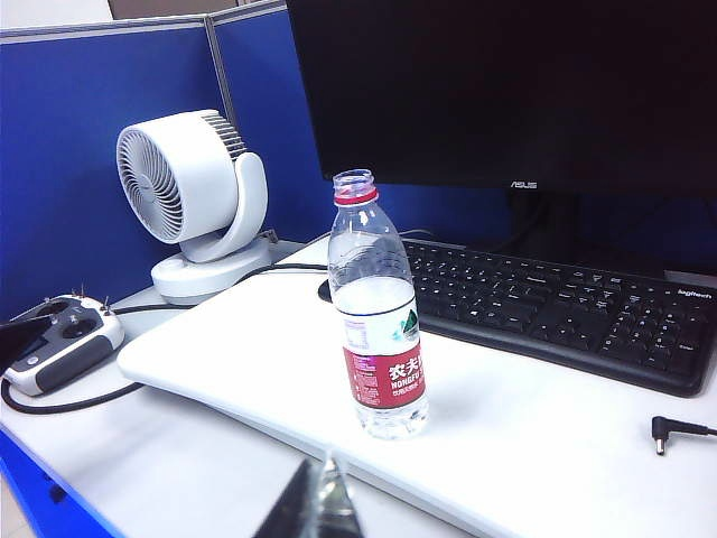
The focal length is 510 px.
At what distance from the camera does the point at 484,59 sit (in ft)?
1.75

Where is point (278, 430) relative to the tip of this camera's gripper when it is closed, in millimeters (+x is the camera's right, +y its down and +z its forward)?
(-73, 117, 385)

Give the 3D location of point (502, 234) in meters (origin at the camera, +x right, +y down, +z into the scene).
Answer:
(0.206, -0.049, 0.763)

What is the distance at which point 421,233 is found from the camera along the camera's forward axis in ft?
2.79

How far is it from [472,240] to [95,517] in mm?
599

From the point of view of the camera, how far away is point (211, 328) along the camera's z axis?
657 millimetres

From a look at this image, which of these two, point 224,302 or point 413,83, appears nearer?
point 413,83

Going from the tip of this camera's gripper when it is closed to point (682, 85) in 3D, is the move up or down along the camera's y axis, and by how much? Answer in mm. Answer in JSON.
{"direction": "up", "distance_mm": 194}

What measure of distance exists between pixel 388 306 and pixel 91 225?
696 millimetres

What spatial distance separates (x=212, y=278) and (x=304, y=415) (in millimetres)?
420

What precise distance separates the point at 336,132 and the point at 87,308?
17.75 inches

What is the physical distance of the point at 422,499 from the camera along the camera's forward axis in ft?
1.29

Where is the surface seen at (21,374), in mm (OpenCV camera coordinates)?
(-428, 134, 637)

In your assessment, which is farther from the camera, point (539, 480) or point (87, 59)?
point (87, 59)

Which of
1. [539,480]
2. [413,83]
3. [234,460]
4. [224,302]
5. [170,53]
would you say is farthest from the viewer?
[170,53]

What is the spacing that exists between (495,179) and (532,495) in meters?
0.34

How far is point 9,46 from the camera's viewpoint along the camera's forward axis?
0.73 metres

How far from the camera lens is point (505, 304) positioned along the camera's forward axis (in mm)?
561

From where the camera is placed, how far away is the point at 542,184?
555 mm

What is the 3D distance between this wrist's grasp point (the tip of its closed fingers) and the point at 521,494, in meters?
0.32

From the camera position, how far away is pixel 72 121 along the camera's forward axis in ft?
2.68

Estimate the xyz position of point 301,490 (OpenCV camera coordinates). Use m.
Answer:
(-0.011, 0.038, 0.088)

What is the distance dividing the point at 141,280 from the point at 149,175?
9.38 inches

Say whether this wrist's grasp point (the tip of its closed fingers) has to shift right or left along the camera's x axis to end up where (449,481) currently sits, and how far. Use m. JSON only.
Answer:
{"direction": "right", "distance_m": 0.073}

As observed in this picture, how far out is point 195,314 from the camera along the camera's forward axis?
70.0 cm

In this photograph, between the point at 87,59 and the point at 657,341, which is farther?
the point at 87,59

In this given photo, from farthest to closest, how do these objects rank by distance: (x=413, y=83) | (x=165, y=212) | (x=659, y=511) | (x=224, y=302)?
(x=165, y=212), (x=224, y=302), (x=413, y=83), (x=659, y=511)
